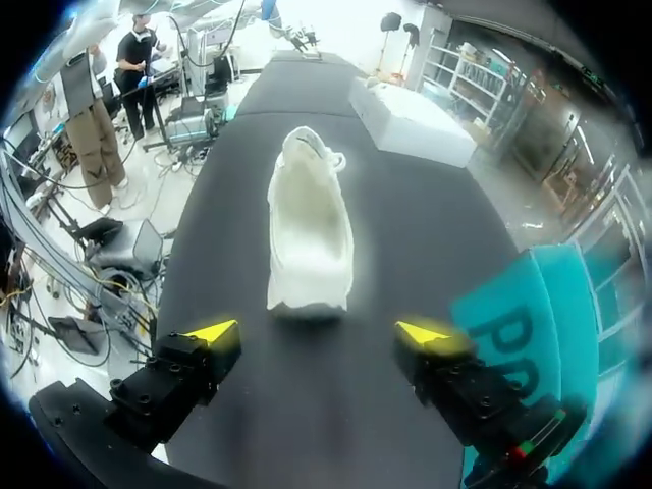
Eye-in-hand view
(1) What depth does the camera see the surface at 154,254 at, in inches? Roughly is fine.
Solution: 34 in
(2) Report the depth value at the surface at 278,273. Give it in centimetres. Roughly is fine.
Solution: 19 cm
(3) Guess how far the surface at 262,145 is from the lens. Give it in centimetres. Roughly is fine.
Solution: 42 cm
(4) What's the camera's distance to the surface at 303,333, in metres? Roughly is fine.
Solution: 0.23 m
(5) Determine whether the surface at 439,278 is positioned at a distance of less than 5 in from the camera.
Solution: no
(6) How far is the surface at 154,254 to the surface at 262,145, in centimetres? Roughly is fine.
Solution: 87 cm
